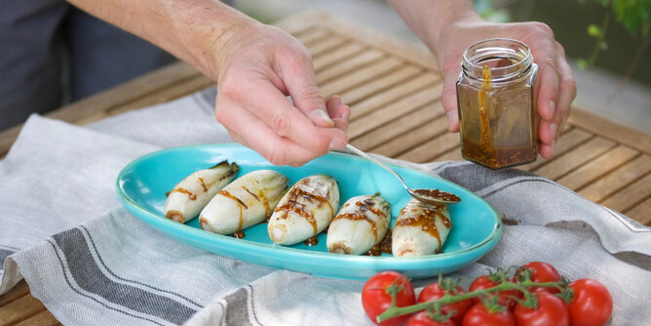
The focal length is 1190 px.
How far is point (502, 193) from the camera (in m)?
1.118
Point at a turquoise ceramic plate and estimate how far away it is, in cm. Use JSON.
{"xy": [304, 258], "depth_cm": 100.4}
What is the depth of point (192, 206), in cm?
110.6
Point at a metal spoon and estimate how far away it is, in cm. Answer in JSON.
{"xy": [414, 192], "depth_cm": 107.4}
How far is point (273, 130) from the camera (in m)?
1.052
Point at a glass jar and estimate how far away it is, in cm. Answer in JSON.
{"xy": [498, 103], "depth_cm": 106.3}
